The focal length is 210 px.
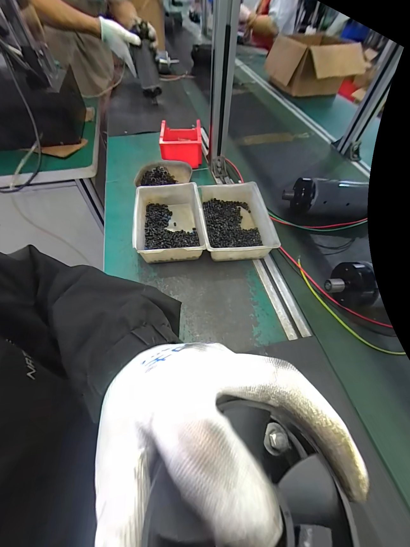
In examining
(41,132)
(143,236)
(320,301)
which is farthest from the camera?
(41,132)

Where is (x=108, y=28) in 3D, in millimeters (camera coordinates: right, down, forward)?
(-316, -803, 678)

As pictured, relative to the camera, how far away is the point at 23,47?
503 millimetres

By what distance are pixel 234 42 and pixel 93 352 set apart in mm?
617

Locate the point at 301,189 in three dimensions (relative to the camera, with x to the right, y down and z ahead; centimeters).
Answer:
(22.1, -19.2, 47.4)

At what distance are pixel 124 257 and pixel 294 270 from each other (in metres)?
0.352

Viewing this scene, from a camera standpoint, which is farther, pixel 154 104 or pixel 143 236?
pixel 154 104

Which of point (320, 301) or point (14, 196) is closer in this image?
point (320, 301)

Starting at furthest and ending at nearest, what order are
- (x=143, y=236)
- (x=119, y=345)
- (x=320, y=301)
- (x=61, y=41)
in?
(x=61, y=41), (x=143, y=236), (x=320, y=301), (x=119, y=345)

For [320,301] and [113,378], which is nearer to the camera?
[113,378]

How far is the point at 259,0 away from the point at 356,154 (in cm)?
149.9

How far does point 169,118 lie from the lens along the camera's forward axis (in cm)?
88.9

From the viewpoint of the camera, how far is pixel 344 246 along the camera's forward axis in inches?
18.00

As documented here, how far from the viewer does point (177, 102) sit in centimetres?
94.1

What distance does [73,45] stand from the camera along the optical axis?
0.800 m

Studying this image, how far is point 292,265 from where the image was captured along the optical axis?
0.418 metres

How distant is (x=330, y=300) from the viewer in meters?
0.385

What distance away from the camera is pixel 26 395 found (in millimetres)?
161

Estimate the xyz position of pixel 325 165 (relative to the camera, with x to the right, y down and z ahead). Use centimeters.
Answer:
(37.4, -33.5, 64.2)

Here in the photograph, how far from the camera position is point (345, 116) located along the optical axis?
91.0 cm

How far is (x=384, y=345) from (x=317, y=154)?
59.6 cm

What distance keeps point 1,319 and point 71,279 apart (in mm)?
80

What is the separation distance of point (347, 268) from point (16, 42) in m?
0.904
